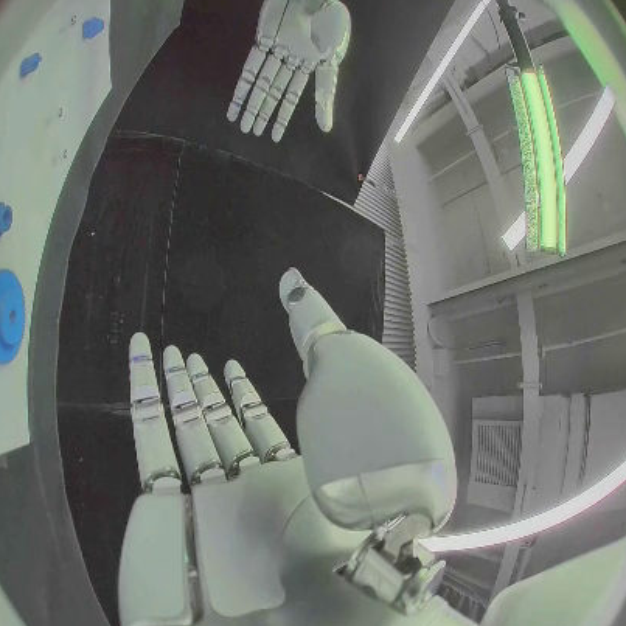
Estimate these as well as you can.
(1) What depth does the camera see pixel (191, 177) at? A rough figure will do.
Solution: about 651 mm
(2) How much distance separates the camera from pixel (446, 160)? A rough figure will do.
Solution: about 1999 mm
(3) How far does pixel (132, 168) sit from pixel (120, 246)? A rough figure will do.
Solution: about 235 mm
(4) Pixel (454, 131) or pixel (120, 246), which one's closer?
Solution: pixel (120, 246)
